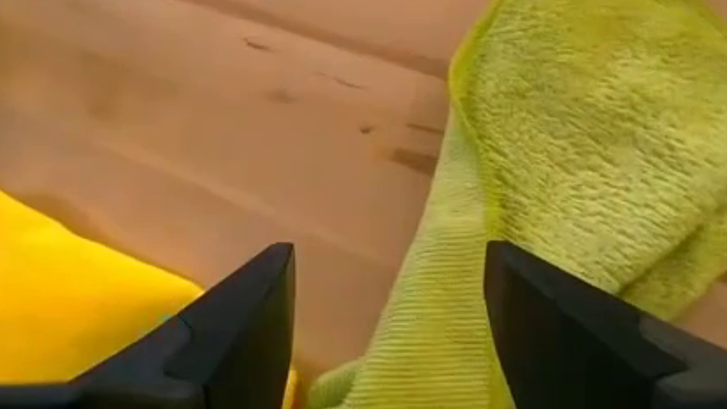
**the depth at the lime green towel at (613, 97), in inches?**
8.8 in

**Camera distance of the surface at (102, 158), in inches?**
11.3 in

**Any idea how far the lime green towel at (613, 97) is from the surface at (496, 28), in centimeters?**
5.5 cm

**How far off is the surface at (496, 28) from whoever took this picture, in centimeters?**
24.1 cm

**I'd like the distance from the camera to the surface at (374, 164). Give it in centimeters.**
25.9 cm

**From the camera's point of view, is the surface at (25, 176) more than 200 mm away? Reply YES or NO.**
YES

